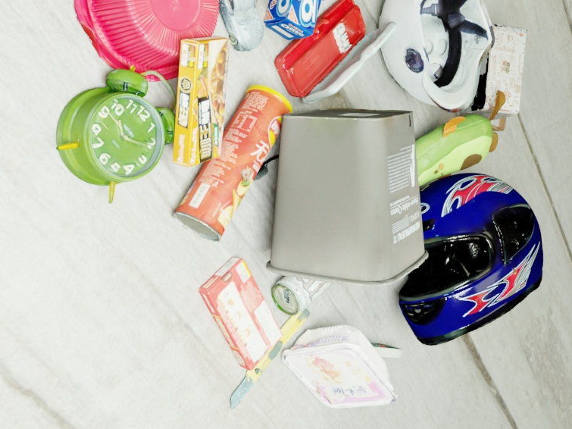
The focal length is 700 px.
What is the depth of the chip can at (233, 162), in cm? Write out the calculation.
Opposite edges: (279, 92), (194, 231)
Real size across the view ≈ 21.9 cm
Size in the image = √((279 − 194)² + (231 − 92)²) = 163 px
Distance from the camera = focal length × real size ÷ size in the image = 700 × 21.9 ÷ 163 = 94.0 cm
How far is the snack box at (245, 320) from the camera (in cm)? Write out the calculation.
Opposite edges: (217, 270), (264, 356)
Real size across the view ≈ 14.0 cm
Size in the image = √((264 − 217)² + (356 − 270)²) = 98 px
Distance from the camera = focal length × real size ÷ size in the image = 700 × 14.0 ÷ 98 = 100.0 cm
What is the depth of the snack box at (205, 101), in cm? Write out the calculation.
Opposite edges: (204, 37), (196, 164)
Real size across the view ≈ 15.6 cm
Size in the image = √((204 − 196)² + (164 − 37)²) = 127 px
Distance from the camera = focal length × real size ÷ size in the image = 700 × 15.6 ÷ 127 = 86.0 cm
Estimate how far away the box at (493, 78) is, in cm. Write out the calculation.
Opposite edges: (522, 28), (494, 130)
Real size across the view ≈ 21.9 cm
Size in the image = √((522 − 494)² + (130 − 28)²) = 106 px
Distance from the camera = focal length × real size ÷ size in the image = 700 × 21.9 ÷ 106 = 144.6 cm
